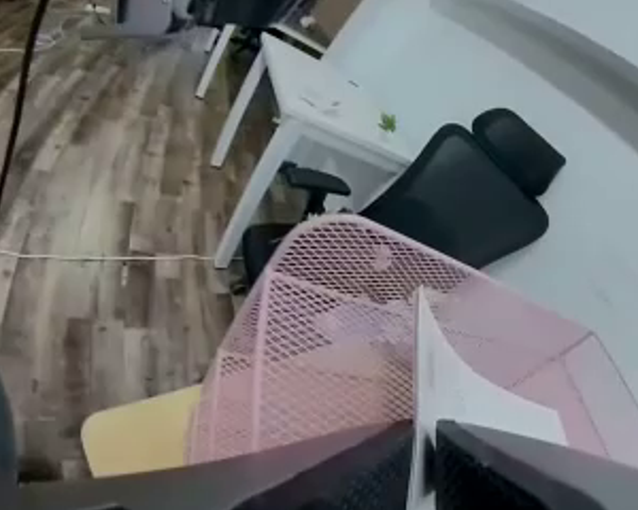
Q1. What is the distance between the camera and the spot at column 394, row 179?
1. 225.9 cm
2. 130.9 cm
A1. 2. 130.9 cm

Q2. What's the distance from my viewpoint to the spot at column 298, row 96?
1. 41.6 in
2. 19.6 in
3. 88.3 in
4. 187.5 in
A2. 1. 41.6 in

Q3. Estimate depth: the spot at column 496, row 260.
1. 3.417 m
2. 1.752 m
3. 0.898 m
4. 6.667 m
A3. 3. 0.898 m

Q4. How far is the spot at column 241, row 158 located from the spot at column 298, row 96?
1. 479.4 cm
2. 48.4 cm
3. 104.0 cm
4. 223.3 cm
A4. 3. 104.0 cm

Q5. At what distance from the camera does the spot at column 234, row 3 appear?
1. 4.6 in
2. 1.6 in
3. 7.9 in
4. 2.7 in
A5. 3. 7.9 in

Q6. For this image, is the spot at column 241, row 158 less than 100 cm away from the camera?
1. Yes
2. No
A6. 2. No

